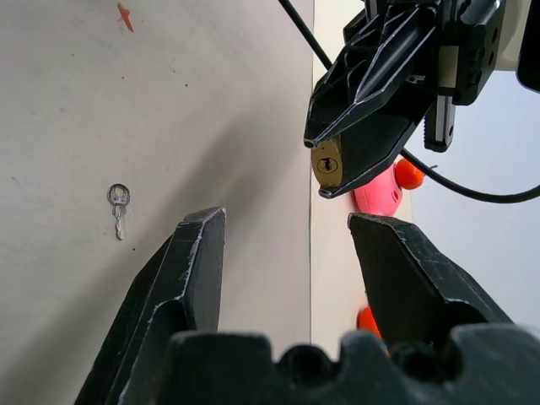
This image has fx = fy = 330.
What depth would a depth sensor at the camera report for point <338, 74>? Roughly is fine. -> 11 centimetres
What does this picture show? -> A key on a ring lies on a pale surface near black gripper jaws, while another black gripper holds a brass-coloured lock, with pink and orange objects in the background.
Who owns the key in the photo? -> The photo can't show who owns the key.
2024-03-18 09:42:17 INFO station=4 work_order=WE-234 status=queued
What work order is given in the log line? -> WE-234
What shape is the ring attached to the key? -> The ring is round.
